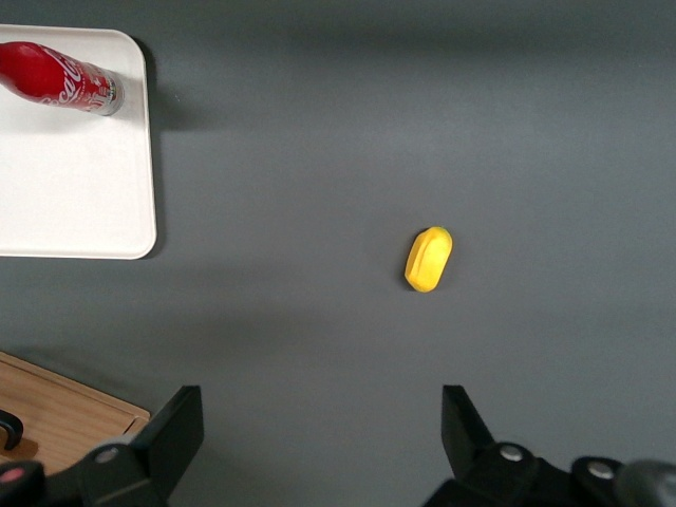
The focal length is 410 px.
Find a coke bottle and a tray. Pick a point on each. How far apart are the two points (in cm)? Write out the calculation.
Coke bottle: pixel (58, 77), depth ≈ 36.7 cm
Tray: pixel (74, 201), depth ≈ 50.3 cm
Difference across the image ≈ 12.1 cm
Depth difference = 50.3 - 36.7 = 13.6 cm
Distance = sqrt(difference across the image^2 + depth difference^2) = sqrt(12.1^2 + 13.6^2) = 18.2 cm
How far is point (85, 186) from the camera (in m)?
0.499
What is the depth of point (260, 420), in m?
0.586
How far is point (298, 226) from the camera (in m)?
0.522
